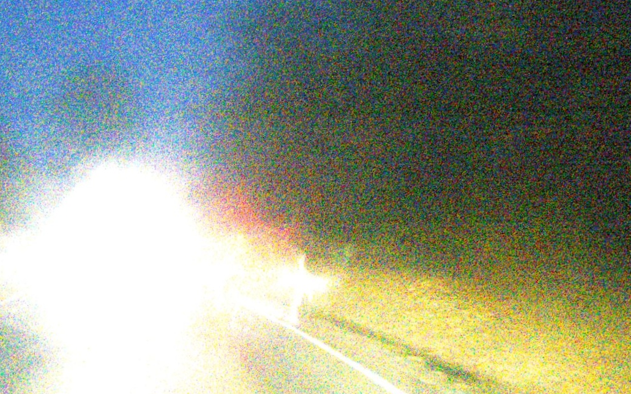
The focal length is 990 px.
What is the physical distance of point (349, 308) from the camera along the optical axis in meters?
24.9

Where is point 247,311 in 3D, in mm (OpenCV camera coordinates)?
(-1991, 3194, 28781)

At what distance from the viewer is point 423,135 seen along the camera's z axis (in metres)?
29.8

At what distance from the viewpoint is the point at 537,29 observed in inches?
822

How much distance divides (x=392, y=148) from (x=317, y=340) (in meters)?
18.4

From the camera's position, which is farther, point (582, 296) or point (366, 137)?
point (366, 137)

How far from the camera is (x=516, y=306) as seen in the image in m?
16.1

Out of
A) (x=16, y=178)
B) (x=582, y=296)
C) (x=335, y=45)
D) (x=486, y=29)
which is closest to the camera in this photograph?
(x=582, y=296)

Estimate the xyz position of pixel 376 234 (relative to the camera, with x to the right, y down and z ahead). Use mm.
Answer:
(2079, 1216, 34046)

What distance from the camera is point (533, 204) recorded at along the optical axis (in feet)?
67.7

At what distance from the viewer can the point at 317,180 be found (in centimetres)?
4536

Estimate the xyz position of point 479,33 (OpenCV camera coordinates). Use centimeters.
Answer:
(363, -345, 2246)

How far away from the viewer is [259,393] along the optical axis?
423 inches

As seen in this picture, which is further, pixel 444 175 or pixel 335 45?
pixel 335 45

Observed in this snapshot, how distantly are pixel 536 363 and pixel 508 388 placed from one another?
4.07 feet

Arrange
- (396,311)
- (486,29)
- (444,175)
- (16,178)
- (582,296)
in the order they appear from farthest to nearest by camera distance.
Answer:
(16,178) > (444,175) > (486,29) > (396,311) > (582,296)

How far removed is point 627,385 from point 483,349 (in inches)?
173

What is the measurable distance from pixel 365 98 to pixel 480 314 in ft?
62.8

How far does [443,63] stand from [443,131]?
1.89m

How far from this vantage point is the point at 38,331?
1824cm

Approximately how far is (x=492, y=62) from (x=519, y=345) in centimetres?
1163

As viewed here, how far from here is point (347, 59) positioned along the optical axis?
35.9m

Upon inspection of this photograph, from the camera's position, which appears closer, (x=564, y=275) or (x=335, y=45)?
(x=564, y=275)
